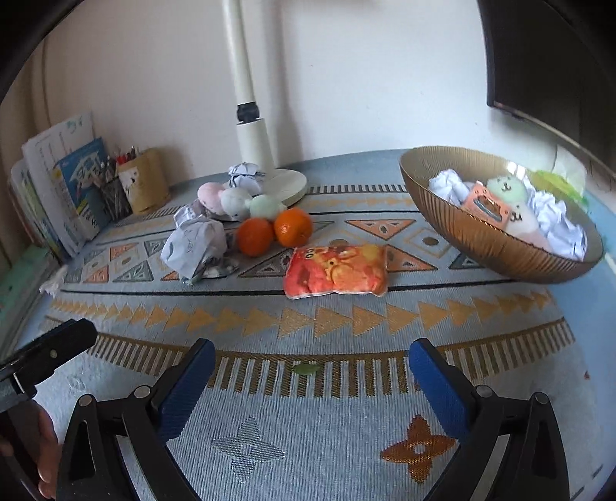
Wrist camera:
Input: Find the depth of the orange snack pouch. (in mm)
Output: around 182 millimeters
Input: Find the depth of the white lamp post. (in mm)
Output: around 289 millimeters
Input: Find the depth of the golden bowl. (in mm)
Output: around 137 millimeters
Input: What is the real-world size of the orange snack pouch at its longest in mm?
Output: around 82 millimeters
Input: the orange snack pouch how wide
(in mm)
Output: around 39 millimeters
